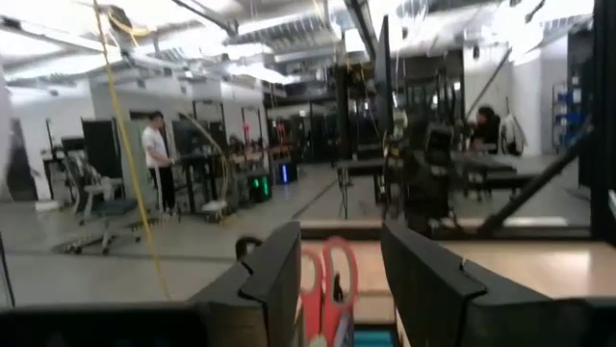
depth of point (314, 161)
Roughly 5.83m.

Along the viewing direction, how far away is point (257, 109)?
Roughly 5.59m.

Need to know the nearer one: point (92, 294) or the scissors located at (327, 275).
The scissors located at (327, 275).

Depth to point (58, 199), please.
Roughly 5.30m.

farther from camera: point (489, 275) or point (486, 147)?
Point (486, 147).

Length of the straight line joining point (58, 199) and the scissors located at (327, 275)?
Roughly 6.63m.

